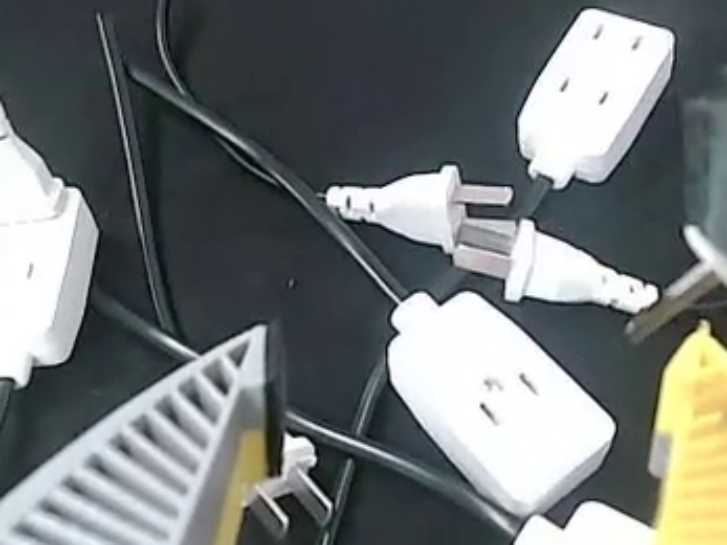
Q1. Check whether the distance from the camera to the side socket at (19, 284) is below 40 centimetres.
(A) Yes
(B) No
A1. (A)

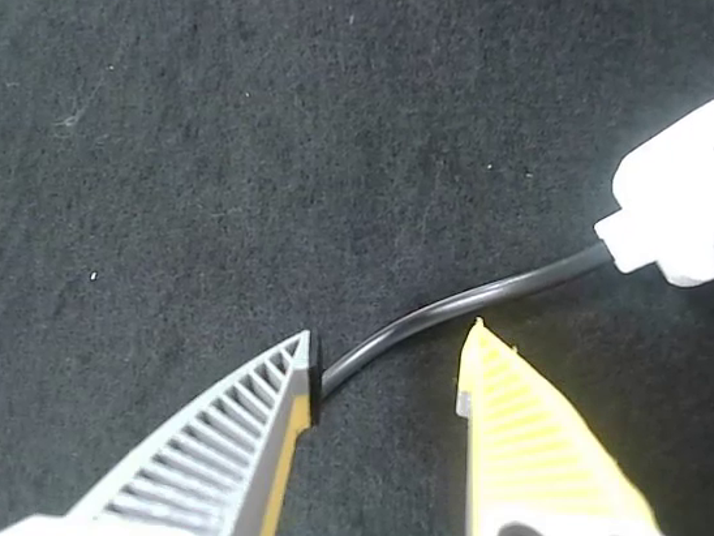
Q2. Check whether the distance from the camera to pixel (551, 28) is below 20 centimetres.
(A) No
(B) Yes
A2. (B)

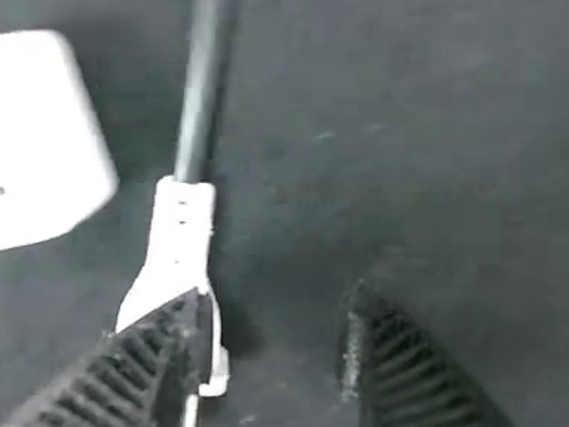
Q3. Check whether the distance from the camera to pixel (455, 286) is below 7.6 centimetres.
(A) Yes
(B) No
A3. (B)

